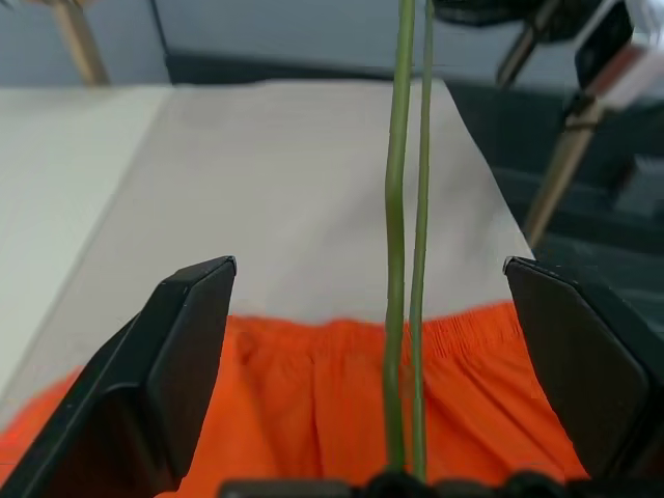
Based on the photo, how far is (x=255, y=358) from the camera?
0.25 m

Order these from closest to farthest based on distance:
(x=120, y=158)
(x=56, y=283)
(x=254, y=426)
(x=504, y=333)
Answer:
(x=254, y=426), (x=504, y=333), (x=56, y=283), (x=120, y=158)

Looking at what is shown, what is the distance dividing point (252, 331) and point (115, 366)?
0.22 metres

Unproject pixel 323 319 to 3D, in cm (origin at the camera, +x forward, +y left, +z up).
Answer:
(30.5, 0.4, -5.2)

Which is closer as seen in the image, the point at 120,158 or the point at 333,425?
the point at 333,425

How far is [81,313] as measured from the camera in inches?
12.34

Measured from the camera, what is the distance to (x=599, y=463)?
6.8cm

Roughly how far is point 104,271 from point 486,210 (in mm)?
344

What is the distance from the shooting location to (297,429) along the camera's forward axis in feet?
0.72

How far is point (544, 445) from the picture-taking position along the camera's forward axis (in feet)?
0.71

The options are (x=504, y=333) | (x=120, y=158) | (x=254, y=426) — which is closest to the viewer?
(x=254, y=426)

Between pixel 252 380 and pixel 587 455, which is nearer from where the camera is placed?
pixel 587 455

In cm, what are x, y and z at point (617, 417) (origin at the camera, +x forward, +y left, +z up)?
(6.5, -4.6, -2.7)

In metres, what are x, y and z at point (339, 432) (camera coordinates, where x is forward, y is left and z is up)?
(0.216, -0.006, -0.097)

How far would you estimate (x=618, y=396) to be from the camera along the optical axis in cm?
6.4

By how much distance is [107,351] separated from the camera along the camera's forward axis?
6.4cm

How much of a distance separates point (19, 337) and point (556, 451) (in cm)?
36.0

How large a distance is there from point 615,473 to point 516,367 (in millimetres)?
197

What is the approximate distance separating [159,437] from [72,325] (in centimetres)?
29.5

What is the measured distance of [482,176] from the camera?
0.42 meters

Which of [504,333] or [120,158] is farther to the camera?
[120,158]

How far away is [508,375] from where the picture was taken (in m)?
0.24

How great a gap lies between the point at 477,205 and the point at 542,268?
1.046ft
